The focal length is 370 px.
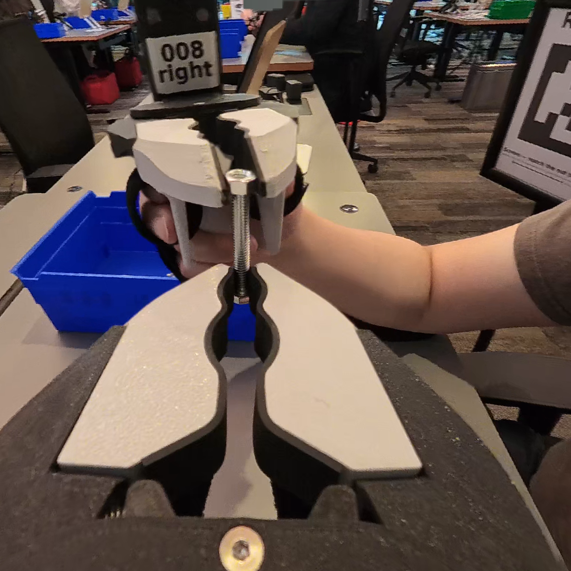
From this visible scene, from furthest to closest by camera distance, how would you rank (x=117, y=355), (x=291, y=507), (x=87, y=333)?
(x=87, y=333) > (x=291, y=507) > (x=117, y=355)

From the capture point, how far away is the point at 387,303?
1.181ft

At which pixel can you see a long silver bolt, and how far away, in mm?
(241,232), 121 mm

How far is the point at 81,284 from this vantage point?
0.380 metres

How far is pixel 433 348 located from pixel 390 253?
0.156 metres

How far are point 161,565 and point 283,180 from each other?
0.352ft

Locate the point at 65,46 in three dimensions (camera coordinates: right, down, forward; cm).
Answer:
(-221.7, -239.5, 353.4)

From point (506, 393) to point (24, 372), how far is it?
620 mm

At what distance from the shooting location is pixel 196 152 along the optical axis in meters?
0.120

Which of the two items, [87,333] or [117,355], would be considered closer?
[117,355]

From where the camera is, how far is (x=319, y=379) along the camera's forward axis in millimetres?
82

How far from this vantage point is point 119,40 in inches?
164.79

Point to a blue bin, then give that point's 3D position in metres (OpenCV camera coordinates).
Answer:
(90, 280), at (-0.209, -0.005, 0.374)

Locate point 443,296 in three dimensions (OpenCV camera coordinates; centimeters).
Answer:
(14.6, 1.1, 37.0)

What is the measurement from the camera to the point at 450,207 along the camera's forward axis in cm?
233.2

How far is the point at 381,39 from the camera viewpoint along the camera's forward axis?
210.3 centimetres

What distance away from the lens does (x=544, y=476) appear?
0.439 metres

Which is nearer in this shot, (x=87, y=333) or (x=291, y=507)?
(x=291, y=507)
